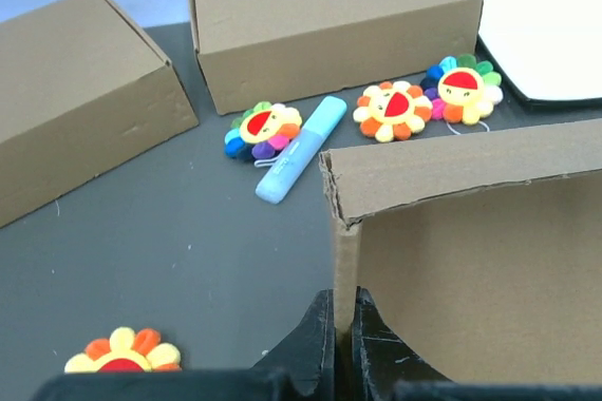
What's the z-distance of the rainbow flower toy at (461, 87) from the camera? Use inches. 14.3
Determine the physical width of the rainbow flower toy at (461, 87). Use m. 0.064
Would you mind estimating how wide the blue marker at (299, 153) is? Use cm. 2.2
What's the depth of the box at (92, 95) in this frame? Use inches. 12.7
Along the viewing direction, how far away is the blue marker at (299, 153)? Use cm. 33.8
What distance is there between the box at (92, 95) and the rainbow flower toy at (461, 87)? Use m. 0.306
